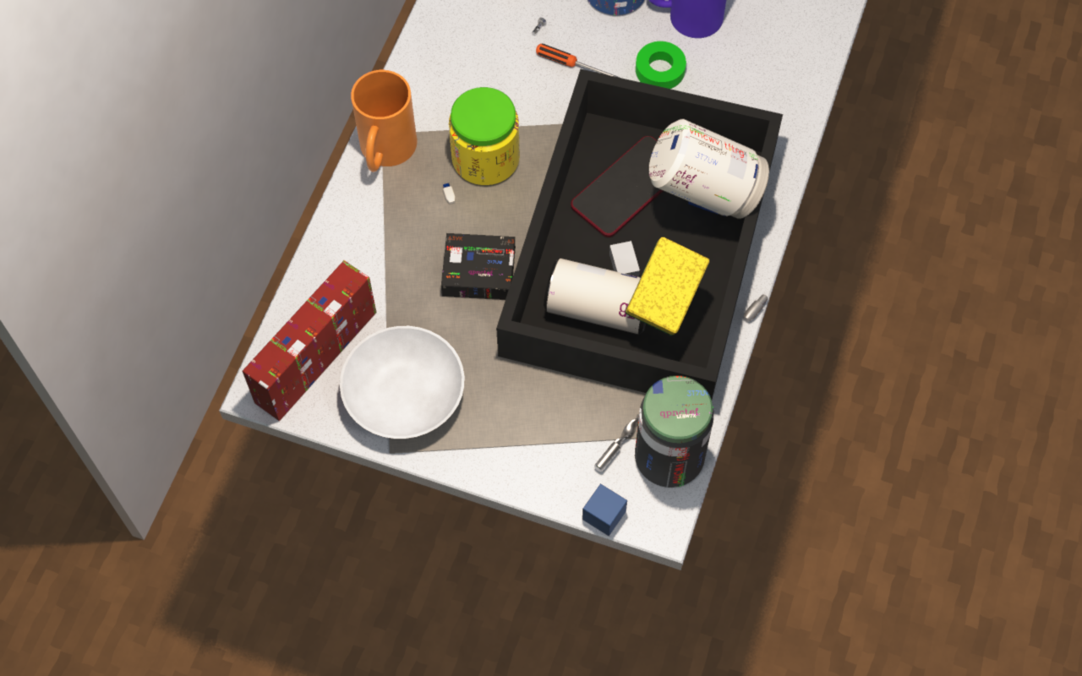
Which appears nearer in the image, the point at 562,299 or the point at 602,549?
the point at 562,299

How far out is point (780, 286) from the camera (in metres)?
2.76

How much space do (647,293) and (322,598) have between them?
0.90 metres

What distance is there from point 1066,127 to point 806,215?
0.51 metres

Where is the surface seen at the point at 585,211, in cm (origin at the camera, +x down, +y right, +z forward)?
(-15.7, 5.5, 203.9)

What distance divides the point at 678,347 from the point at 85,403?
81.1cm

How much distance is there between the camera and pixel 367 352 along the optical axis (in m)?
1.94

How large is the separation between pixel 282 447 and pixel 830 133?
1106mm

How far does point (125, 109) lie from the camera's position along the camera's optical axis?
2039 millimetres

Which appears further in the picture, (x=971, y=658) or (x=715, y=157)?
(x=971, y=658)

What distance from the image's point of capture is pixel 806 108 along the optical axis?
6.966 ft

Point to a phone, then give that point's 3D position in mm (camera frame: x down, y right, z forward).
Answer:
(619, 191), at (-184, 98, 2052)

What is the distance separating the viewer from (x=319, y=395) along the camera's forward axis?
1942mm

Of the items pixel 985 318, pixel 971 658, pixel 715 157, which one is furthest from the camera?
pixel 985 318

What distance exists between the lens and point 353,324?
6.402 feet

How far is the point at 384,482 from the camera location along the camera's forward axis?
260.4 centimetres

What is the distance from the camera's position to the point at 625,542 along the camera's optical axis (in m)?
1.86

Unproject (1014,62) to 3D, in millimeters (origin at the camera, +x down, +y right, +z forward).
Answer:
(-499, 859, 2965)
